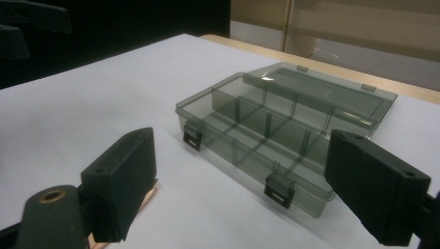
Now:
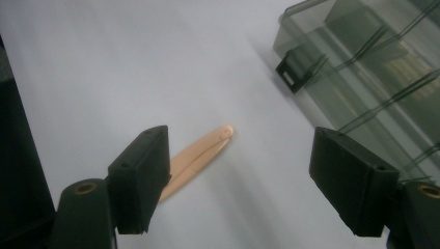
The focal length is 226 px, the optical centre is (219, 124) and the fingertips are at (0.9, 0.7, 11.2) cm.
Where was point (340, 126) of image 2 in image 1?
[235, 161]
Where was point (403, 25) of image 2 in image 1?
[261, 99]
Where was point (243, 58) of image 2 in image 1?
[162, 141]
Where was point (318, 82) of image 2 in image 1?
[215, 142]
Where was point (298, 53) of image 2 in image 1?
[189, 124]
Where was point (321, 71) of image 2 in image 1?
[211, 133]
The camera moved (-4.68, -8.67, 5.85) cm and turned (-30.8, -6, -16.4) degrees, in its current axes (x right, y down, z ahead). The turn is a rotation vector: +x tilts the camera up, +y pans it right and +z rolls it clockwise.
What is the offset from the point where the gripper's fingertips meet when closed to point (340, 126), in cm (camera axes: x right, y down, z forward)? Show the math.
In image 1: (235, 161)
Lens distortion: small
Corrected for the turn = (235, 161) rotated by (30.8, 6, 16.4) degrees = (267, 43)
Parallax in y = 43 − 126 = -83 px
Pixels from centre = 43 − 124 = -81 px
Depth = (focal length × move down − pixels from centre × move ahead) / parallax = (226 × (-8.67) − (-81) × 5.85) / (-83) = (-1959.42 − (-473.85)) / (-83) = -1485.57 / (-83) = 17.9 cm
Right of the camera = (x − centre x) × depth / focal length = (340 − 219) × 17.9 / 226 = 9.6 cm
Down from the camera = (y − centre y) × depth / focal length = (126 − 124) × 17.9 / 226 = 0.2 cm
Offset = (right, down, depth) − fingertips = (9.6, 0.2, 17.9) − (0.9, 0.7, 11.2) = (8.7, -0.5, 6.7) cm
Is that point where the fingertips would close? no
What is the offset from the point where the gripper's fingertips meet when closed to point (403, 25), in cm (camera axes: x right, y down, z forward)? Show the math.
In image 1: (261, 99)
Lens distortion: small
Corrected for the turn = (261, 99) rotated by (30.8, 6, 16.4) degrees = (326, -26)
Parallax in x = 326 − 403 = -77 px
Pixels from centre = 326 − 219 = 107 px
Depth = (focal length × move right − pixels from centre × move ahead) / parallax = (226 × (-4.68) − 107 × 5.85) / (-77) = (-1057.68 − 625.95) / (-77) = -1683.63 / (-77) = 21.9 cm
Right of the camera = (x − centre x) × depth / focal length = (403 − 219) × 21.9 / 226 = 17.8 cm
Down from the camera = (y − centre y) × depth / focal length = (25 − 124) × 21.9 / 226 = -9.6 cm
Offset = (right, down, depth) − fingertips = (17.8, -9.6, 21.9) − (0.9, 0.7, 11.2) = (16.9, -10.3, 10.7) cm
Is that point where the fingertips would close? no
